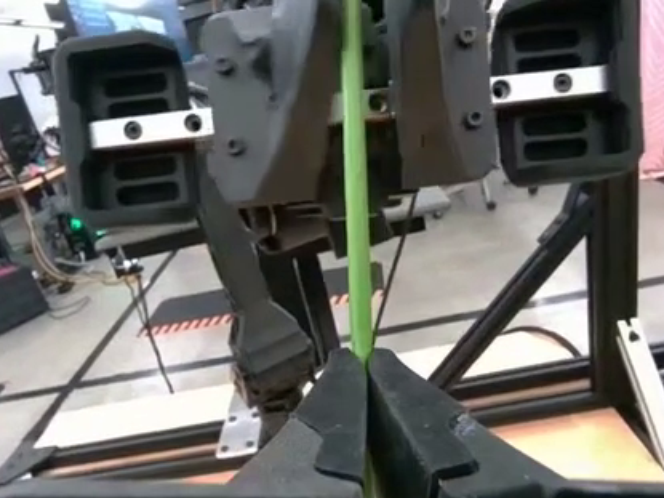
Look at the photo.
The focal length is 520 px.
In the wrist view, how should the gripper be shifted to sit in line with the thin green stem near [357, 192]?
0.1 centimeters to the left / 3.7 centimeters up
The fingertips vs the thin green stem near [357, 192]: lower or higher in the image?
lower
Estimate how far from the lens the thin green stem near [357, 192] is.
11.4 centimeters
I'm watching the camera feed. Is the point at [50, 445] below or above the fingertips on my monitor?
below
